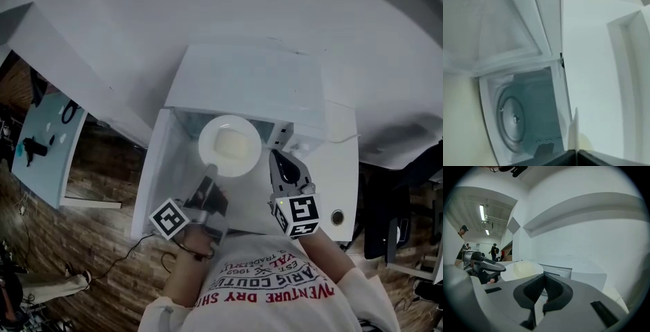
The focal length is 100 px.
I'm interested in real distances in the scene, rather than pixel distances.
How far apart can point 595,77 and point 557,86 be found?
0.358 meters

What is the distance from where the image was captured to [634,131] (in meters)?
0.424

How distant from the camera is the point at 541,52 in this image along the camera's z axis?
0.200m

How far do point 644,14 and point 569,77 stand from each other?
562 millimetres

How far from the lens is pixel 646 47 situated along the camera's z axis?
0.374 m

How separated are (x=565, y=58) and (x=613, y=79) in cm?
30.0

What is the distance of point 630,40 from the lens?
49.9 cm

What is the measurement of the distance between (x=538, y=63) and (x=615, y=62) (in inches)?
19.23

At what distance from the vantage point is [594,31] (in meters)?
0.545

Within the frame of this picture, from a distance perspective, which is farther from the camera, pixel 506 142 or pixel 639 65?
pixel 639 65

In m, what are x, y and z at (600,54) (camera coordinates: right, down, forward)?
(0.295, -0.175, 0.522)

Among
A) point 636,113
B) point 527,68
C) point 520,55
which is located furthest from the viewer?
point 636,113

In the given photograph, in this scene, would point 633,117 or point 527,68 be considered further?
point 633,117

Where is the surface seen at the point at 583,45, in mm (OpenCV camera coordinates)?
(194, -222, 545)

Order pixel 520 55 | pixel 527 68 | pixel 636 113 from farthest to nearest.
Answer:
pixel 636 113
pixel 527 68
pixel 520 55

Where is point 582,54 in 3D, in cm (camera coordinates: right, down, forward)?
(19.0, -16.4, 53.9)

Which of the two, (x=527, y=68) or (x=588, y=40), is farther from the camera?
(x=588, y=40)

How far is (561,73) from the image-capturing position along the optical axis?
0.245 metres

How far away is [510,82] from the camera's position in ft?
1.283

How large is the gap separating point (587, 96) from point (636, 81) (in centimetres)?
33.9

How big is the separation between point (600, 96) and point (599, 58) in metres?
0.217

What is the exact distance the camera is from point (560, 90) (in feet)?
0.790

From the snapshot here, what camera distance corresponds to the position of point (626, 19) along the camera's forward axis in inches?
18.23
